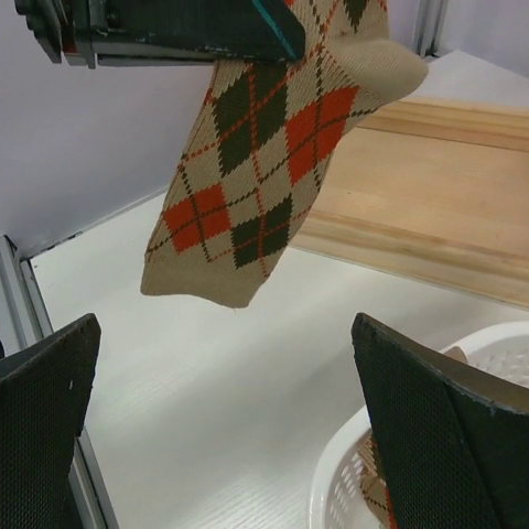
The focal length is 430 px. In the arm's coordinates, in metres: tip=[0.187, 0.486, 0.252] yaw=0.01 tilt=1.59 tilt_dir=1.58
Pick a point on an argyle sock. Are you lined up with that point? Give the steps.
Argyle sock: at (271, 121)
Spot straight below the gripper: (274, 495)
Offset right in the image ≈ 0.025 m
Offset up in the image ≈ 0.090 m
Image right, in the arm's axes = (cos(yaw), sin(yaw)) = (cos(0.01), sin(0.01)) = (1.000, 0.010)
Image up, in the arm's axes = (-sin(yaw), cos(yaw)) = (-0.010, 1.000)
Move = offset right * image right + offset up * image up = 0.025 * (1.000, 0.010) + 0.090 * (-0.010, 1.000) = (0.024, 0.090) m
Target = tip + move = (0.187, 0.486) + (0.024, 0.090) = (0.211, 0.576) m
Length of the move = sqrt(0.024^2 + 0.090^2) = 0.093 m
Lined up (within 0.02 m)? 0.093 >= 0.02, so no
